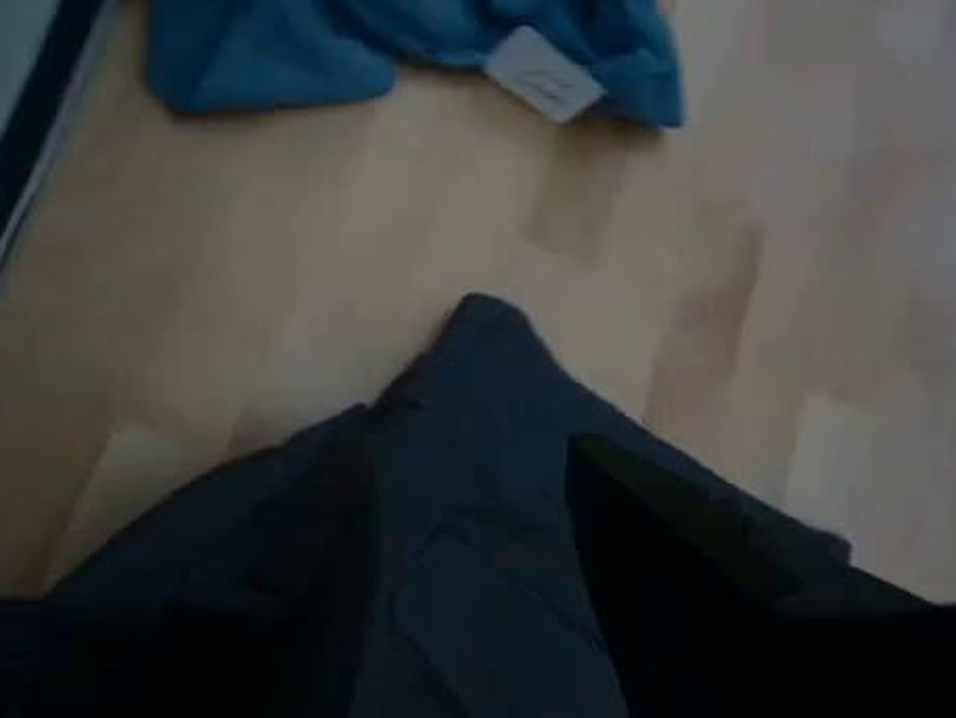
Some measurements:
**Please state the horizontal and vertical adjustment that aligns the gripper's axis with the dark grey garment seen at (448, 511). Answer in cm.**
Move the gripper 0.3 centimetres to the right and 9.1 centimetres down.

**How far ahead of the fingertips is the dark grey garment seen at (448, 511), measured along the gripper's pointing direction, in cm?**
12.4 centimetres or so.

